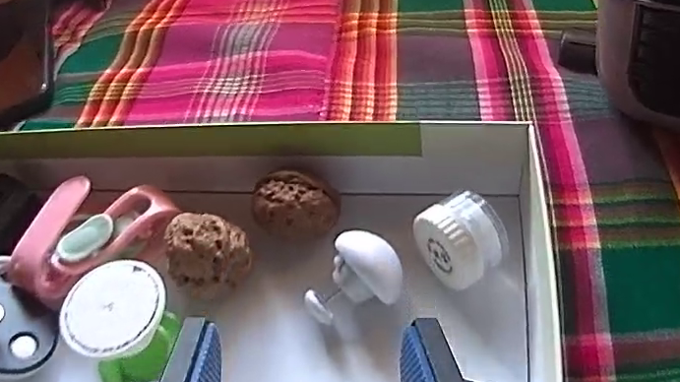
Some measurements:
Which way the dark phone moves to reach the white knob, left or right in the image: right.
The way the white knob must go, vertically in the frame, to land at the dark phone is up.
In the photo, the dark phone appears, relative to the white ribbed cap at <455, 240>, more to the left.
the depth move for the white knob to reach the dark phone, relative to the camera, is farther
toward the white ribbed cap at <455, 240>, the camera-relative depth direction for the dark phone: closer
Looking at the image, the dark phone is positioned relative to the white ribbed cap at <455, 240> in this vertical direction: up.
